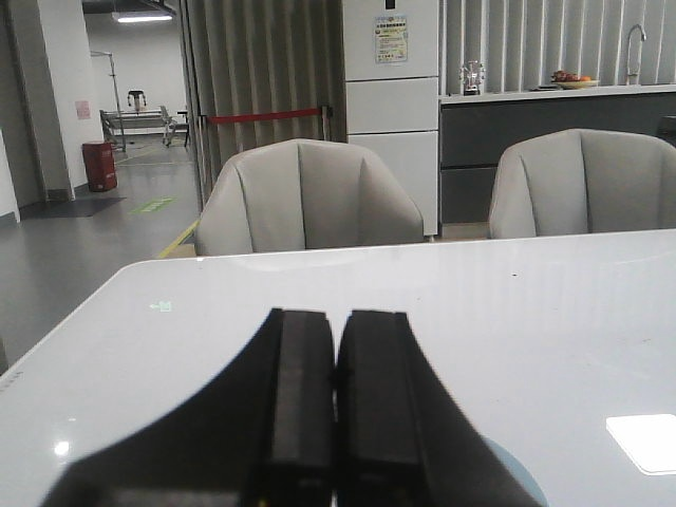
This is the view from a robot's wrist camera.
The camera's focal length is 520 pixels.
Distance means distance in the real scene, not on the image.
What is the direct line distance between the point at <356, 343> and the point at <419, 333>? 506 mm
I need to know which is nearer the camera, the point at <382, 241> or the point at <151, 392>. the point at <151, 392>
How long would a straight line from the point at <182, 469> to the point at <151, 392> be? 494 mm
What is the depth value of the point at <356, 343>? 101 mm
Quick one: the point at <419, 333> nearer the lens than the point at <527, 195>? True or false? true
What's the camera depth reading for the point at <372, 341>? 102 mm
